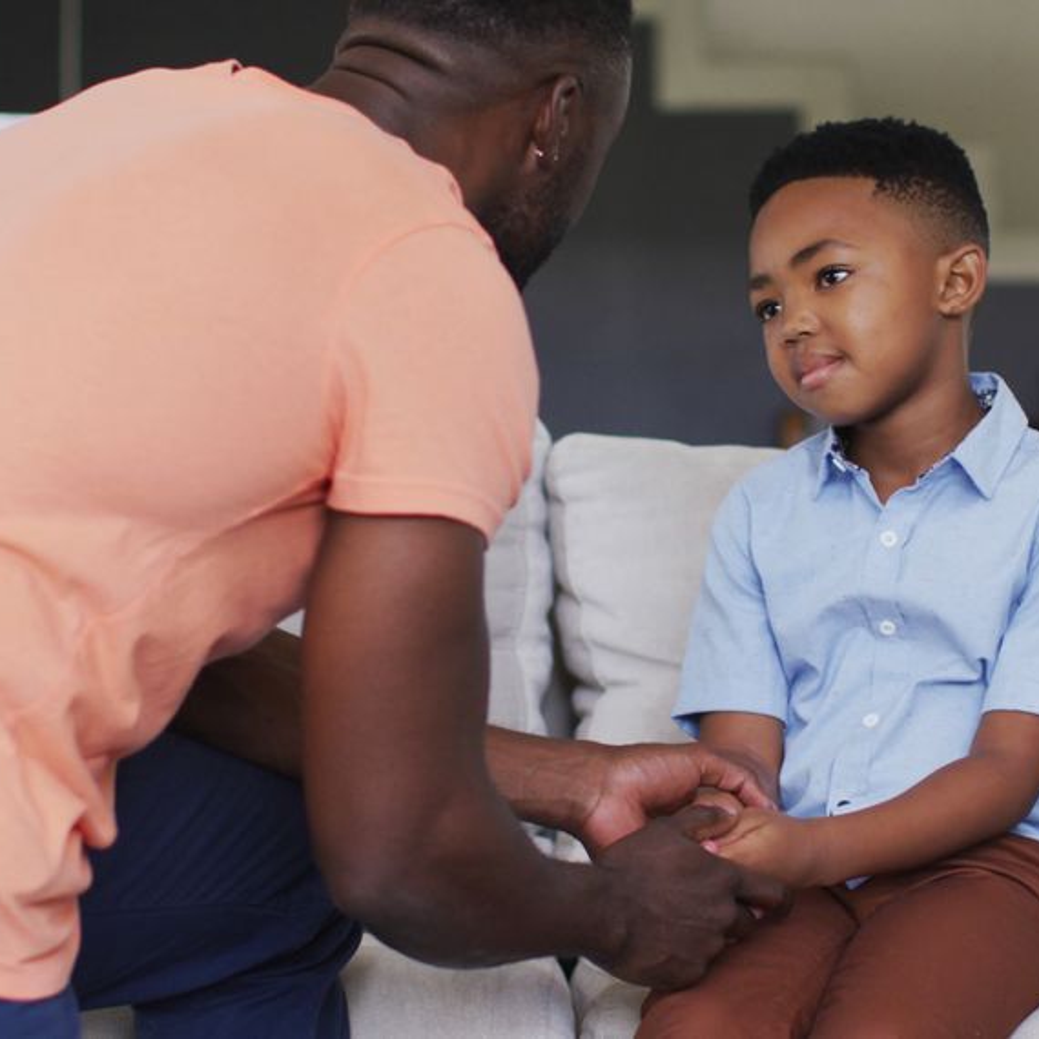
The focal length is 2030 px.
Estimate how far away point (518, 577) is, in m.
2.07
